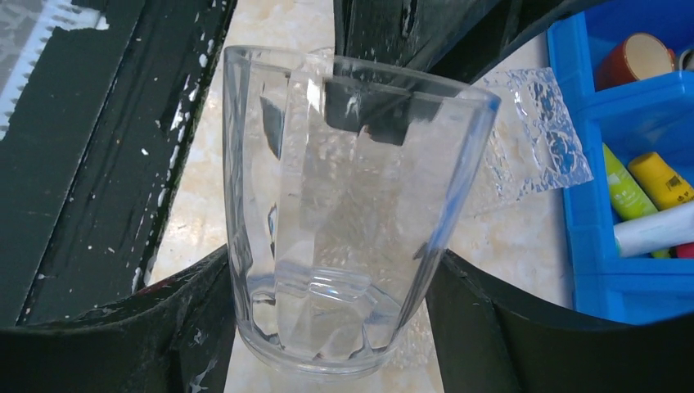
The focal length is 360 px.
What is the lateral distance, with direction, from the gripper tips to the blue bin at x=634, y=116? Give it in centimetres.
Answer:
Right by 26.0 cm
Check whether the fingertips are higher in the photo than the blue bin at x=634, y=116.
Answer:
No
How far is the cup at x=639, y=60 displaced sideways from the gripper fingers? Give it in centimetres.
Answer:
Right by 30.1 cm
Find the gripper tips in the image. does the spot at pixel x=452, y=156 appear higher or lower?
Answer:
Higher
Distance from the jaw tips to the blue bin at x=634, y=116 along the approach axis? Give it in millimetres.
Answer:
176 mm
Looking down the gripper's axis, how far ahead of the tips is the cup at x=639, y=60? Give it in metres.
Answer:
0.254 m
